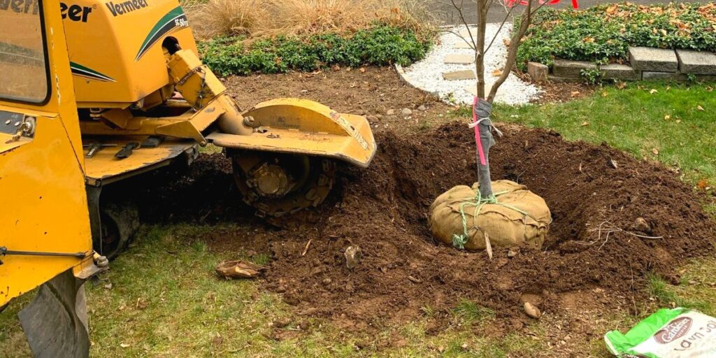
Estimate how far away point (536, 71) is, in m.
7.57
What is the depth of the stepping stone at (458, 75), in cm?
786.7
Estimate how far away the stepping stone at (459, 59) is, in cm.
838.3
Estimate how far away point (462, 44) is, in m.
8.92
